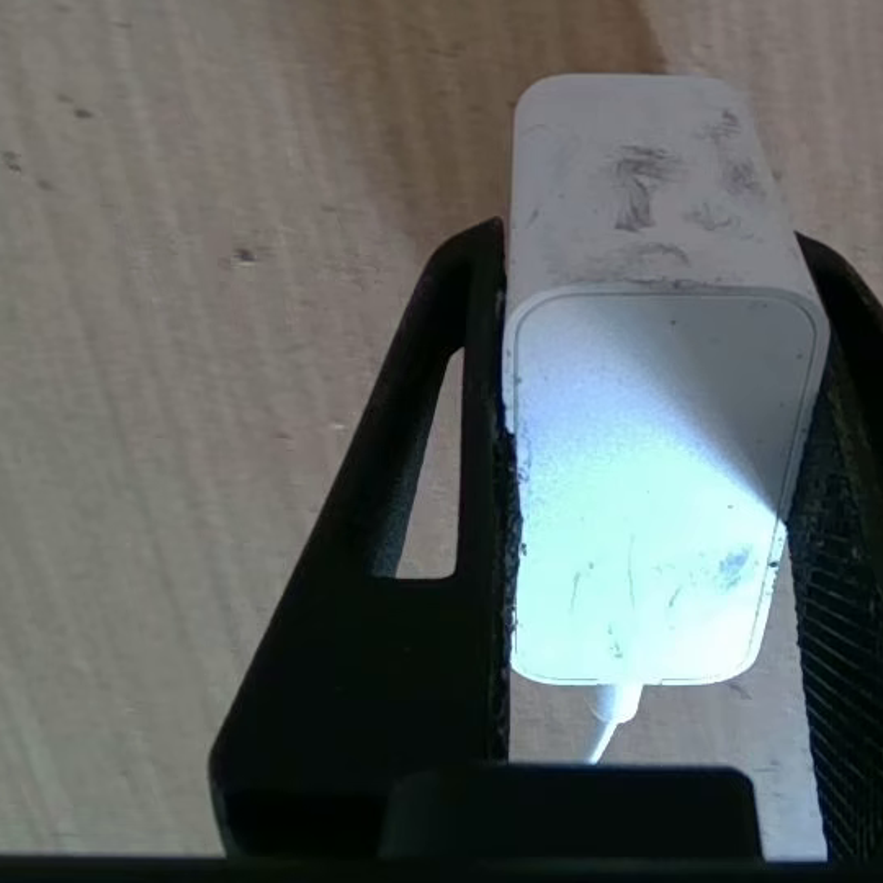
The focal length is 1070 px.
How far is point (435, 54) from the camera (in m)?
0.135
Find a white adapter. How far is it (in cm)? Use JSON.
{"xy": [664, 340], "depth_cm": 9.3}
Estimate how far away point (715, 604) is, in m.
0.108
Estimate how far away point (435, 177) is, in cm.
14.0
